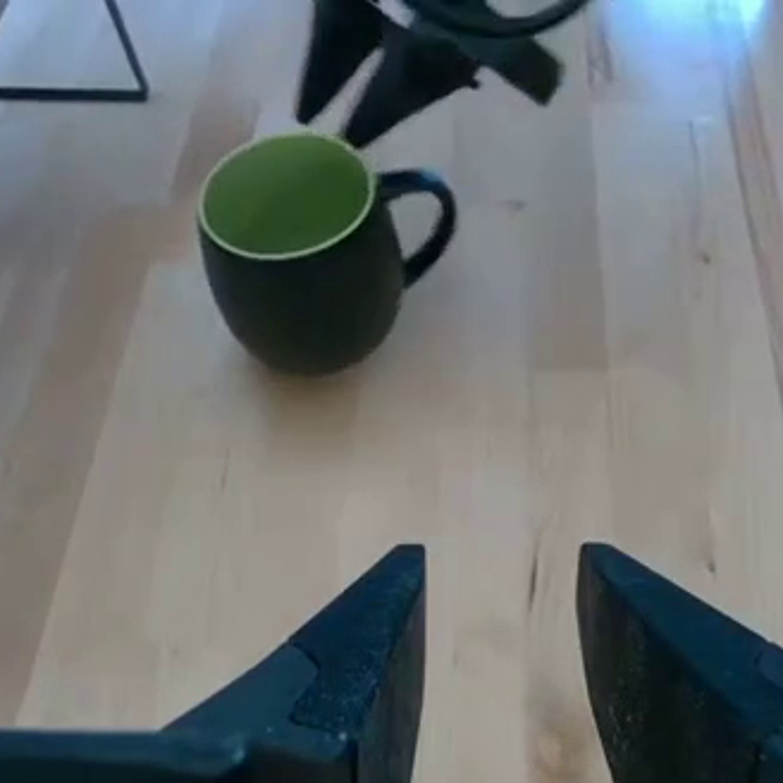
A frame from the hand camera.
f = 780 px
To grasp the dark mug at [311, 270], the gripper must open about 4.1 inches.
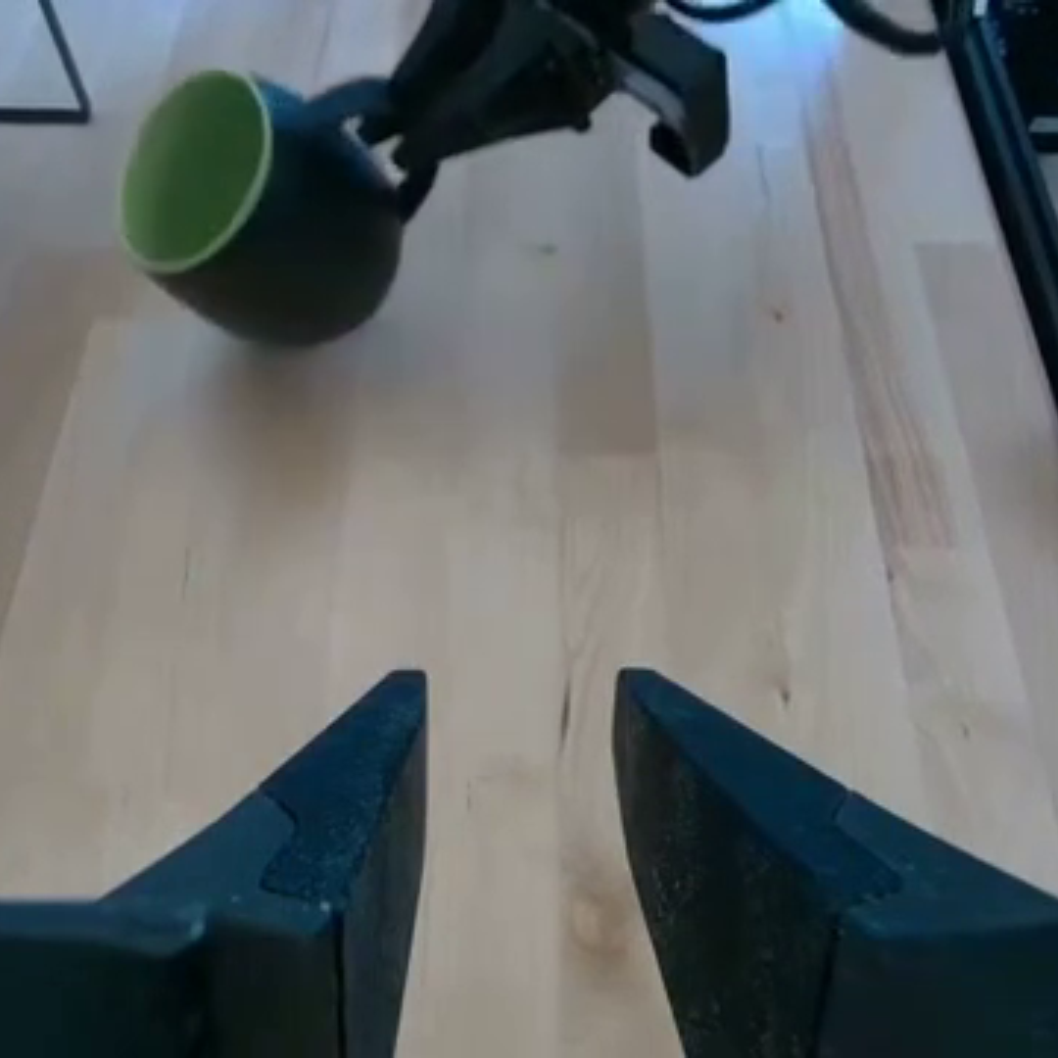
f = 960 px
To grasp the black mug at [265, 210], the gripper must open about 4.6 inches.
